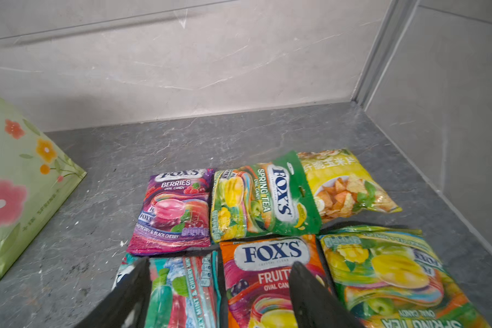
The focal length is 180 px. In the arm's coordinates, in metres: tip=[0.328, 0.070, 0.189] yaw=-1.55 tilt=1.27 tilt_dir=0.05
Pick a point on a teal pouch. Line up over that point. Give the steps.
Teal pouch: pixel (186, 283)
Spot straight below the gripper: (233, 321)
Gap right in the picture ≈ -0.056 m
Gap up in the picture ≈ 0.034 m
Picture right, in the arm's axes = (cos(yaw), sin(yaw)) = (cos(-1.55), sin(-1.55)) = (0.021, -1.000)
Picture up, in the arm's axes = (-sin(yaw), cos(yaw)) = (1.000, 0.021)
Move = gap right × picture right + gap up × picture up = -0.056 × (0.021, -1.000) + 0.034 × (1.000, 0.021) = (0.033, 0.057) m
Goal = tip + move = (0.328, 0.070) + (0.033, 0.057) = (0.361, 0.127) m
Distance to move = √(0.033² + 0.057²) = 0.066 m
Already lined up (within 0.02 m)? 0.066 ≥ 0.02, so no
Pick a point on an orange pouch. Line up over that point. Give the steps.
Orange pouch: pixel (265, 278)
Spot straight below the gripper: (233, 321)
Gap right in the picture ≈ 0.041 m
Gap up in the picture ≈ 0.036 m
Picture right, in the arm's axes = (cos(yaw), sin(yaw)) = (cos(-1.55), sin(-1.55)) = (0.021, -1.000)
Picture up, in the arm's axes = (-sin(yaw), cos(yaw)) = (1.000, 0.021)
Move = gap right × picture right + gap up × picture up = 0.041 × (0.021, -1.000) + 0.036 × (1.000, 0.021) = (0.037, -0.040) m
Goal = tip + move = (0.328, 0.070) + (0.037, -0.040) = (0.365, 0.030) m
Distance to move = √(0.037² + (-0.040)²) = 0.054 m
Already lined up (within 0.02 m)? 0.054 ≥ 0.02, so no
